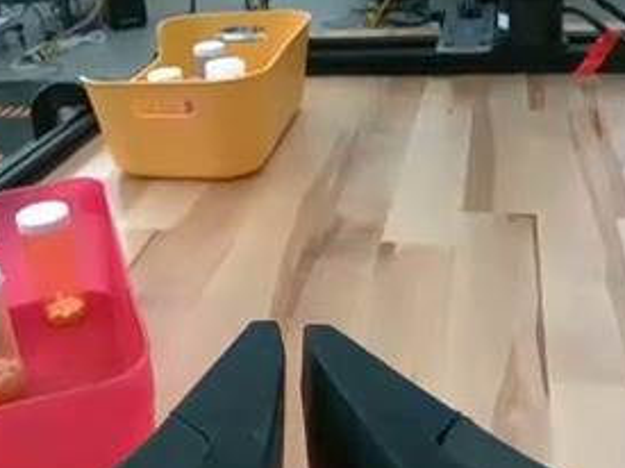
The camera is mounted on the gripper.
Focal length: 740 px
[request] In this picture, how far from the camera is the point at (482, 314) (mm)?
[reply] ~402 mm
[request] Depth of the point at (26, 73) from the viewer (mm)?
[reply] ~3006 mm
[request] What is the distance between the camera and the point at (105, 407) (mm)?
[reply] ~250 mm
[request] Looking at this photo, what's the depth of the point at (248, 351) (mm)?
[reply] ~94 mm
[request] is the point at (555, 105) further away than 320 mm from cam
[reply] Yes
[request] How far from the camera would you say the point at (130, 405) is (mm)?
[reply] ~256 mm
[request] How far away from the viewer does the point at (380, 103) sit (mm)?
[reply] ~650 mm
